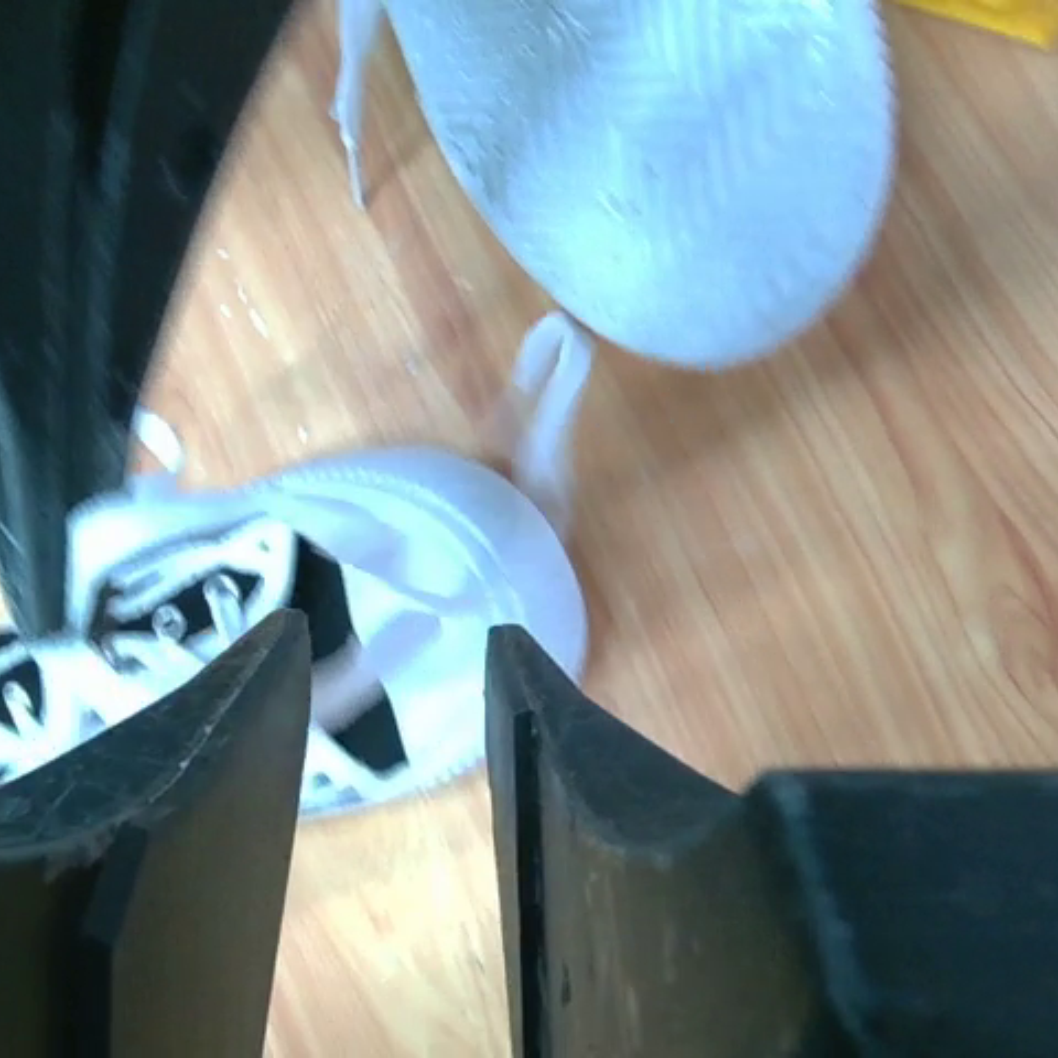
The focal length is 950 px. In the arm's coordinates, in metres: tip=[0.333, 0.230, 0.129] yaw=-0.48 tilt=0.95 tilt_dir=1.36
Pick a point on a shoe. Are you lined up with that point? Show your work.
Shoe: pixel (384, 538)
Spot straight below the gripper: (561, 601)
Gap right in the picture: about -0.034 m
Gap up in the picture: about 0.017 m
Picture right, in the arm's axes = (cos(yaw), sin(yaw)) = (cos(-0.48), sin(-0.48)) = (0.887, -0.462)
Picture up, in the arm's axes = (-sin(yaw), cos(yaw)) = (0.462, 0.887)
Move = gap right * picture right + gap up * picture up = -0.034 * (0.887, -0.462) + 0.017 * (0.462, 0.887) = (-0.022, 0.031) m
Goal = tip + move = (0.333, 0.230) + (-0.022, 0.031) = (0.311, 0.261) m
Distance to move = sqrt((-0.022)^2 + 0.031^2) = 0.038 m
Lined up (within 0.02 m)? 0.038 >= 0.02, so no
